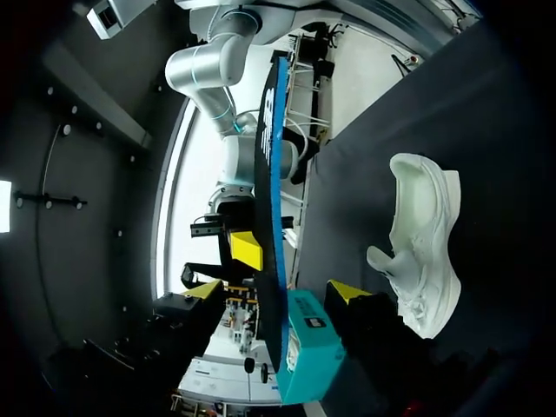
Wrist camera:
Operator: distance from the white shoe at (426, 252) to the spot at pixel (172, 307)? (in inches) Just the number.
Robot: 9.4
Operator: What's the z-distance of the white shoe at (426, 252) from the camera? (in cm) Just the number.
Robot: 15.6
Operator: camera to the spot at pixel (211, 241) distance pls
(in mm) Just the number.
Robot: 3040
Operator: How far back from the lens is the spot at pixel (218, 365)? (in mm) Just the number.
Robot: 2259
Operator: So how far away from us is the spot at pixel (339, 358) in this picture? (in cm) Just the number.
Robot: 35.6
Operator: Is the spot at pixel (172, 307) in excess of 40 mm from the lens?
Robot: Yes.
